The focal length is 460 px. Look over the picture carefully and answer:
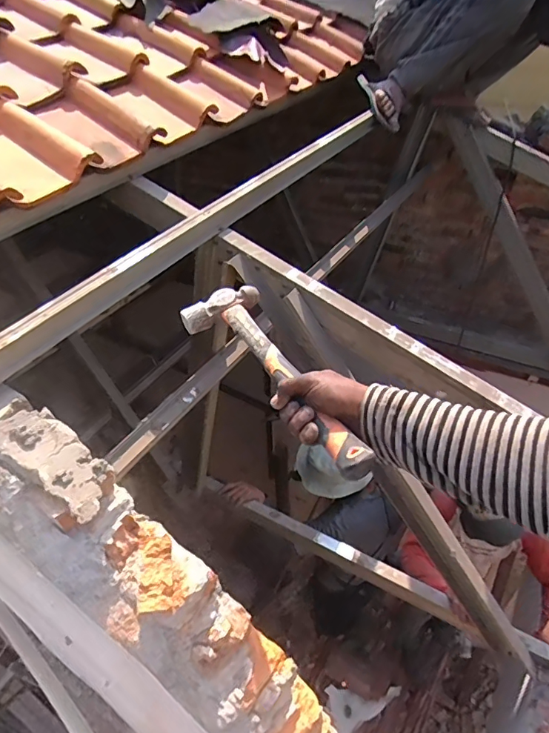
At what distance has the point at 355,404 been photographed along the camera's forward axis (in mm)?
484

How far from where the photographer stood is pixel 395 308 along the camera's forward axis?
233.1 cm

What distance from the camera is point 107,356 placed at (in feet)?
8.18

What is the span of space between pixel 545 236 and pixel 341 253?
1.04 meters

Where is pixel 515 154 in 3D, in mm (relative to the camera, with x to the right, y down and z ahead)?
(895, -788, 1730)

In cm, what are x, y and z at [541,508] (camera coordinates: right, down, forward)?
(22.7, 12.0, 39.5)

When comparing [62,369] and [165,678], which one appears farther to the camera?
[62,369]

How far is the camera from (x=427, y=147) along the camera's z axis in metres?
1.88

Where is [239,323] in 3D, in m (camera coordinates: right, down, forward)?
(-0.049, -0.060, 0.649)

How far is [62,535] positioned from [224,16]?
1389 mm

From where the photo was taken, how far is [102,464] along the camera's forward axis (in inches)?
23.04

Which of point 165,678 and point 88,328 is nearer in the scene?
point 165,678

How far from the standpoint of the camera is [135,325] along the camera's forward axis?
252.9cm

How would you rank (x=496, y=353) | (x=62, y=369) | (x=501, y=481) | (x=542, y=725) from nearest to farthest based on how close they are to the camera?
(x=501, y=481)
(x=542, y=725)
(x=62, y=369)
(x=496, y=353)

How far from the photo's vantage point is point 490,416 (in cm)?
44.3

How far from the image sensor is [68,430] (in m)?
0.60

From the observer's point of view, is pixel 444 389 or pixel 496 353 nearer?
pixel 444 389

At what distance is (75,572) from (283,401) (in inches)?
13.32

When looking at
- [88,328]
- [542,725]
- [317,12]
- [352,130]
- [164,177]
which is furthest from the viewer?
[164,177]

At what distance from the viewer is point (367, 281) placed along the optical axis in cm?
230.8

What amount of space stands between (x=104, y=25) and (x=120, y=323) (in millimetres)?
1496

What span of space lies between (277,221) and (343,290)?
1.522 ft

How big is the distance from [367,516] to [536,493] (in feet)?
4.35
